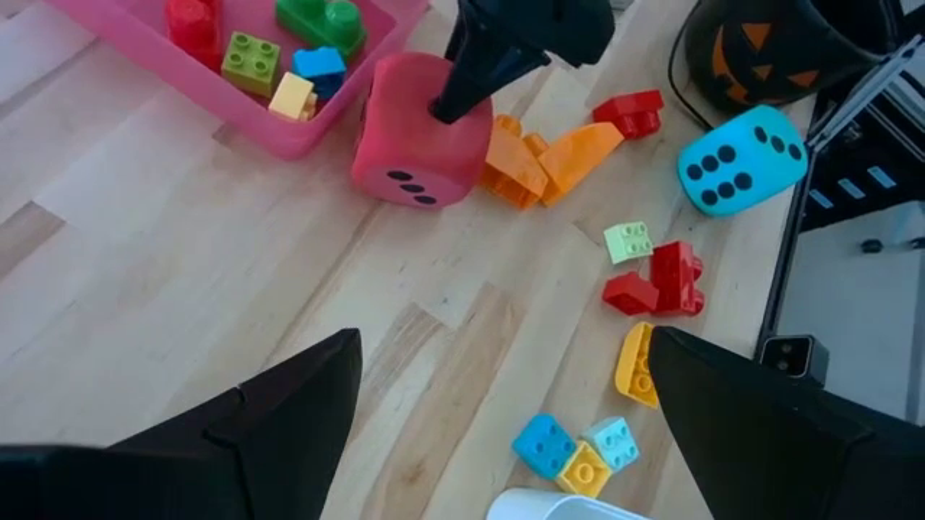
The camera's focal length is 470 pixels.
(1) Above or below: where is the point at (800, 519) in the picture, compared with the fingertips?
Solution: Below
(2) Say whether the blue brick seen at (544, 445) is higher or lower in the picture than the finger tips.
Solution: Lower
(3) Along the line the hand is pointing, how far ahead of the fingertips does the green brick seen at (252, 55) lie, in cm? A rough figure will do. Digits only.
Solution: 25
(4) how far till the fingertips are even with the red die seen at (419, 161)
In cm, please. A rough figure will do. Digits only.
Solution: 21
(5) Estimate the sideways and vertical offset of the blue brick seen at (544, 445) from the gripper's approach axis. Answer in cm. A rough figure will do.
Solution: right 4, down 18
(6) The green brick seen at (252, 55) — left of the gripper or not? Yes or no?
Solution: Yes
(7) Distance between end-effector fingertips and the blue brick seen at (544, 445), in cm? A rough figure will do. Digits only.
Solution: 25
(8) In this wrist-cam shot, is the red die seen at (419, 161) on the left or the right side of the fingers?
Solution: left
